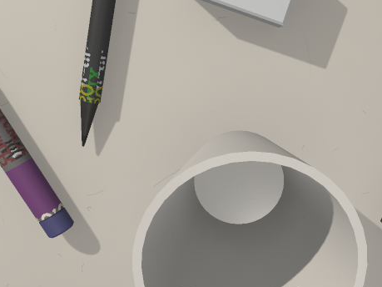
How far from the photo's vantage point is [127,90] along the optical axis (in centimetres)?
23.3

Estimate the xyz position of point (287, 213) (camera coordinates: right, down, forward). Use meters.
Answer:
(0.048, 0.034, 0.218)

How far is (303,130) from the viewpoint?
0.231 m

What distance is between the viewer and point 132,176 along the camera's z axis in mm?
242

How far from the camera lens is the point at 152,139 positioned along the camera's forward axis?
9.35 inches

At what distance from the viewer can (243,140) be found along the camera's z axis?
17.4cm

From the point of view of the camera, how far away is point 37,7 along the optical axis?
228 millimetres

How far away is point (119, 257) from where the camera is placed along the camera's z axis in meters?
0.253

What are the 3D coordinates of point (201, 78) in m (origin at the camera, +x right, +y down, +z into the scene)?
(0.005, -0.033, 0.229)

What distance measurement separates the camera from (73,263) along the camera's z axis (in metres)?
0.255

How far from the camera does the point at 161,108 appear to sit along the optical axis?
23.4cm

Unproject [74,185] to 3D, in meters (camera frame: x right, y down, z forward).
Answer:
(-0.062, 0.023, 0.246)
